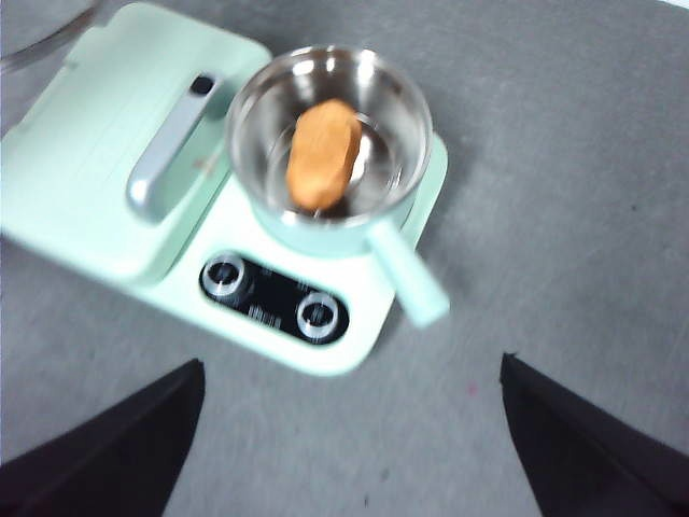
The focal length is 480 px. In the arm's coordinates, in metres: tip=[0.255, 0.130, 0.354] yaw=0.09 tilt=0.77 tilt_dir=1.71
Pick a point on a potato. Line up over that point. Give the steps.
Potato: pixel (324, 154)
Where the gripper would land: (367, 435)
Error right in the picture: about -0.030 m
Error up in the picture: about 0.189 m
Picture right, in the arm's axes = (cos(yaw), sin(yaw)) = (cos(0.09), sin(0.09)) = (0.996, 0.090)
Picture up, in the arm's axes = (-sin(yaw), cos(yaw)) = (-0.090, 0.996)
Move = error right * picture right + error up * picture up = -0.030 * (0.996, 0.090) + 0.189 * (-0.090, 0.996) = (-0.047, 0.186) m
Goal = tip + move = (0.255, 0.130) + (-0.047, 0.186) = (0.208, 0.316) m
Distance to move = sqrt((-0.047)^2 + 0.186^2) = 0.192 m
Lined up already (within 0.02 m)? 0.192 >= 0.02, so no
